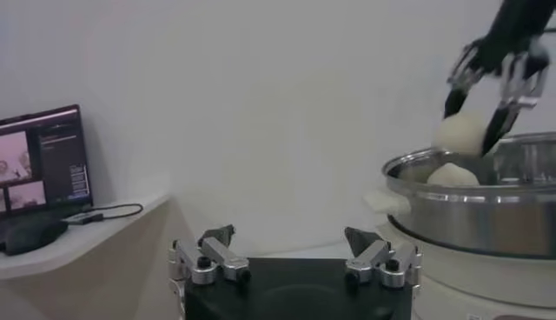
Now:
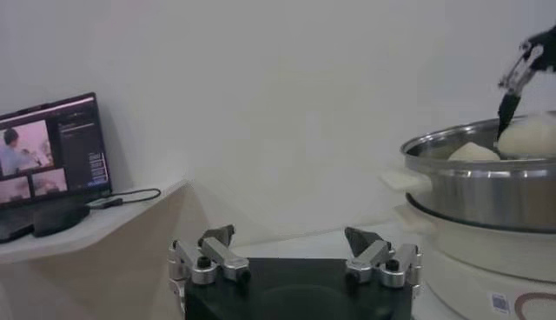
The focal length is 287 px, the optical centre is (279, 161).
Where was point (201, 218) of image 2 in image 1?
[186, 232]
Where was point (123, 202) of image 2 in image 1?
[104, 217]
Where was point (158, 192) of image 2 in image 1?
[140, 208]
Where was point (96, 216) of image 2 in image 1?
[75, 233]
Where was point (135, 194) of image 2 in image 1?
[116, 209]
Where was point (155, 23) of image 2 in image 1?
[142, 37]
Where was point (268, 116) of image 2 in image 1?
[255, 131]
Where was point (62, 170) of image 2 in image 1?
[41, 182]
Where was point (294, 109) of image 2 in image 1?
[281, 125]
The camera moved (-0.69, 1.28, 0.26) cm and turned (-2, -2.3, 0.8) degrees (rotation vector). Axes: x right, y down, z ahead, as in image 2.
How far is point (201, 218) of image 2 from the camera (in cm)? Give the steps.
In image 1: (186, 232)
Lens distortion: small
With the camera's turn undone = (186, 232) rotated by (2, 2.3, -0.8) degrees = (200, 222)
Disparity in y = 222 - 218 = 4 px, too small to triangulate
Depth by eye ≈ 74.1 cm
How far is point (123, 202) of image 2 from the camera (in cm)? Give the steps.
In image 1: (104, 217)
Lens distortion: small
With the camera's turn undone = (104, 217) rotated by (2, 2.3, -0.8) degrees = (121, 208)
Disparity in y = 208 - 202 = 6 px, too small to triangulate
Depth by eye ≈ 56.1 cm
